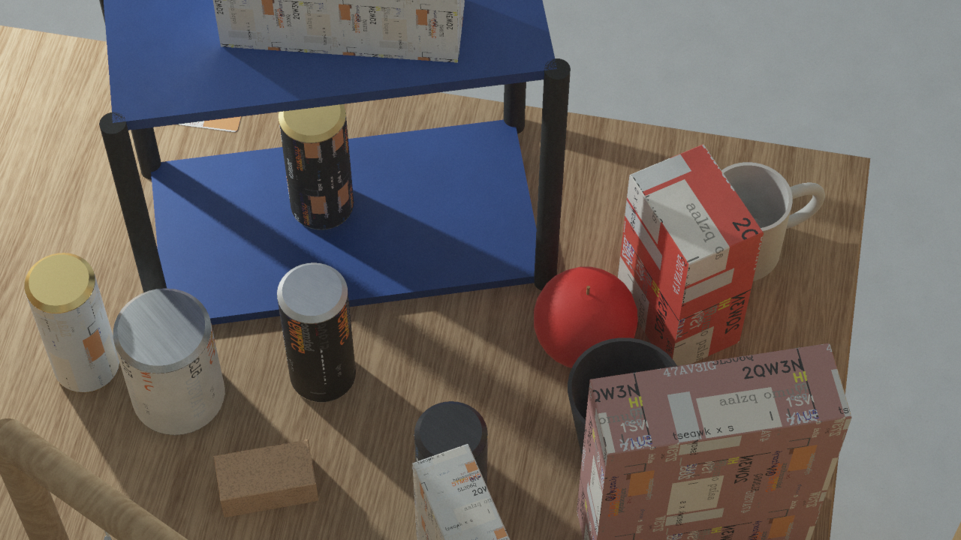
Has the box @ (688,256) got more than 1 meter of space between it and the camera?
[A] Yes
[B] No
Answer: A
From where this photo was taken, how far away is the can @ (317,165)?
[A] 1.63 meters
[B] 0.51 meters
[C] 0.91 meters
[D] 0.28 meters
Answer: A
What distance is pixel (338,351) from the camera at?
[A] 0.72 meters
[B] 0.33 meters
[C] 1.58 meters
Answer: C
